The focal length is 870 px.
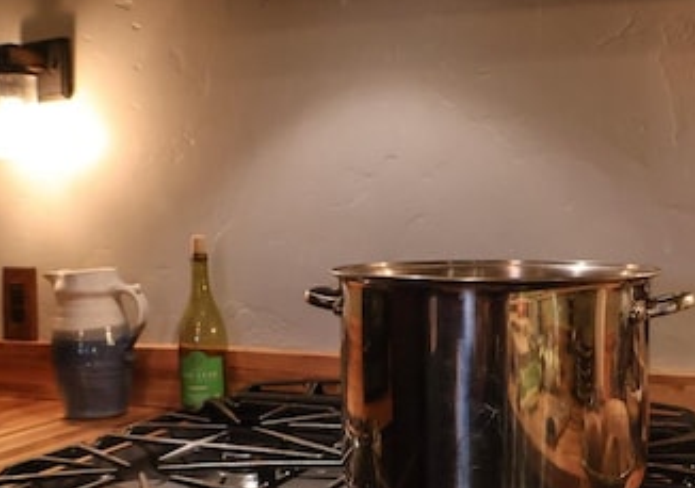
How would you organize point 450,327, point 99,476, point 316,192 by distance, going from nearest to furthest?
point 450,327 < point 99,476 < point 316,192

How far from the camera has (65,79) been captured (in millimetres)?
1573

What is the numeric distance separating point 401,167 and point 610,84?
325 mm

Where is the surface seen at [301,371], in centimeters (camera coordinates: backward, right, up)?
(-136, -7, -20)

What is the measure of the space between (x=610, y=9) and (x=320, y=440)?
0.69 m

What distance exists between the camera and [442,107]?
4.20 feet

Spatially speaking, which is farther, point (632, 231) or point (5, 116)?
point (5, 116)

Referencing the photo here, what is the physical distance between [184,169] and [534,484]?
95 centimetres

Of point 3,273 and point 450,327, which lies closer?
point 450,327

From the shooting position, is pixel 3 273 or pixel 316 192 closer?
pixel 316 192

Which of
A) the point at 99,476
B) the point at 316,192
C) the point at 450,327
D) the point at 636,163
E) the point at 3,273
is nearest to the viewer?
the point at 450,327

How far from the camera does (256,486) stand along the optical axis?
902 mm

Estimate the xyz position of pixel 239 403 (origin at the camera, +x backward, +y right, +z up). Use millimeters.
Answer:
(-1233, -151, -227)

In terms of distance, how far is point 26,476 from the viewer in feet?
3.17

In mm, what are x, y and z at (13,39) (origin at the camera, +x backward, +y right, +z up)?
(-1643, -603, 370)

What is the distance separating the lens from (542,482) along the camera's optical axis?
680 millimetres

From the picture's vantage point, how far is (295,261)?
138 centimetres

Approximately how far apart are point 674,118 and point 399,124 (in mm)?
395

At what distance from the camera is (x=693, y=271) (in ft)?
3.69

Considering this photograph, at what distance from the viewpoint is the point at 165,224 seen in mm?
1496

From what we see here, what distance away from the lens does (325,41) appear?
1.37 metres

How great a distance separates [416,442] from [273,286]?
0.73 m

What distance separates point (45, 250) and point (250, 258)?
1.43 feet
